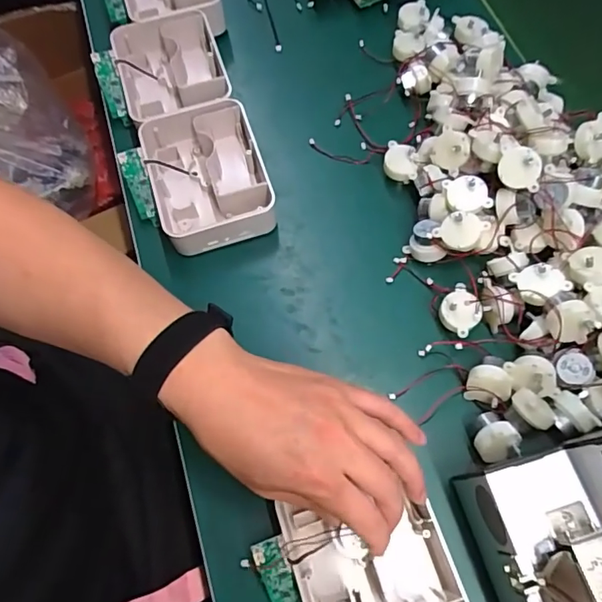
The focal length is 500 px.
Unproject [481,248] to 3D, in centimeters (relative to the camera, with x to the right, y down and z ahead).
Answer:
(15.5, -4.5, 42.7)

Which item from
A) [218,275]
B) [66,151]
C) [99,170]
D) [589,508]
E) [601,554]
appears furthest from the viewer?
[99,170]

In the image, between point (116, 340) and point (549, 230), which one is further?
point (549, 230)

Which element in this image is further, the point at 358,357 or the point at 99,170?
the point at 99,170

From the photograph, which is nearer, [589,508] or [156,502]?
[589,508]

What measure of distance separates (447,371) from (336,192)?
8.00 inches

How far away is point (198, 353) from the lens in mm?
297

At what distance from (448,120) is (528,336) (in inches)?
7.90

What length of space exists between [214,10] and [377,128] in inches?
8.58

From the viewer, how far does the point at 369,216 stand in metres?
0.473

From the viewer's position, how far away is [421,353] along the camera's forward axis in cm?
41.1

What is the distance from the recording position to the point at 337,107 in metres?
0.506

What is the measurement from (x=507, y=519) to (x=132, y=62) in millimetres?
524

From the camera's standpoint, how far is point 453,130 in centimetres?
44.0

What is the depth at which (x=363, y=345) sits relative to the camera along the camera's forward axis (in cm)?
41.8

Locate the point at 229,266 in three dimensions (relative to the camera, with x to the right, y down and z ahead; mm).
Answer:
(-65, -31, 455)

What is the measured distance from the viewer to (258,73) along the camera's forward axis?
54.7 cm

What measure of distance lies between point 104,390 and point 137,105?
0.939ft

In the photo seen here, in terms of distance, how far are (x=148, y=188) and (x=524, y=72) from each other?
38.1 centimetres

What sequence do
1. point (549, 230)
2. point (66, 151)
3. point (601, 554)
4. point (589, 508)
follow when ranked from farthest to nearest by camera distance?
point (66, 151) > point (549, 230) > point (589, 508) > point (601, 554)

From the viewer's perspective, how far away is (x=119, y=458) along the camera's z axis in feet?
1.531

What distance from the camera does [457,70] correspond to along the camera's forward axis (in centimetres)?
48.4

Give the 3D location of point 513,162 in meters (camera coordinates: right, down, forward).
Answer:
(0.170, -0.110, 0.397)
